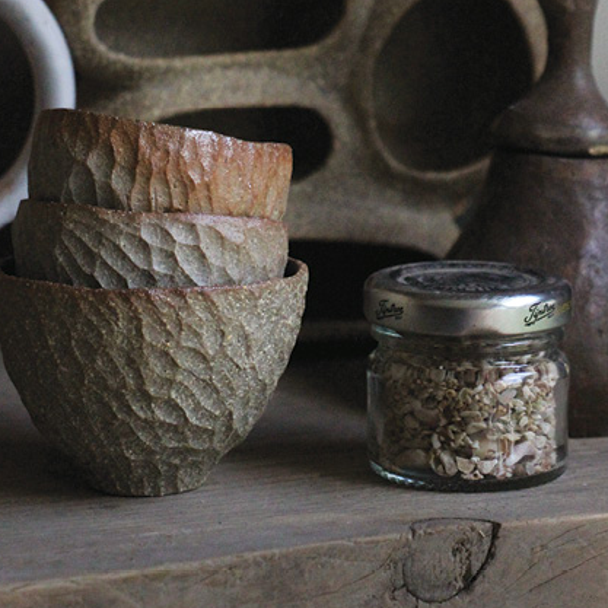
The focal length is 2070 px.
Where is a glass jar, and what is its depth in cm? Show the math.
Location: (467, 375)
Endpoints: (458, 261), (476, 489)
Size in the image = sqrt((476 - 458)**2 + (489 - 261)**2) = 229 px
Real size ~ 4.7 cm
Distance = focal length * real size / size in the image = 2070 * 4.7 / 229 = 42.5 cm
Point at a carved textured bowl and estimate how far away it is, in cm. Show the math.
Location: (145, 371)
Endpoints: (8, 371), (285, 365)
Size in the image = sqrt((285 - 8)**2 + (371 - 365)**2) = 277 px
Real size ~ 5.6 cm
Distance = focal length * real size / size in the image = 2070 * 5.6 / 277 = 41.8 cm
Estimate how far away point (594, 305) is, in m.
0.46
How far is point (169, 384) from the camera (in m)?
0.42
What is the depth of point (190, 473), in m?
0.43
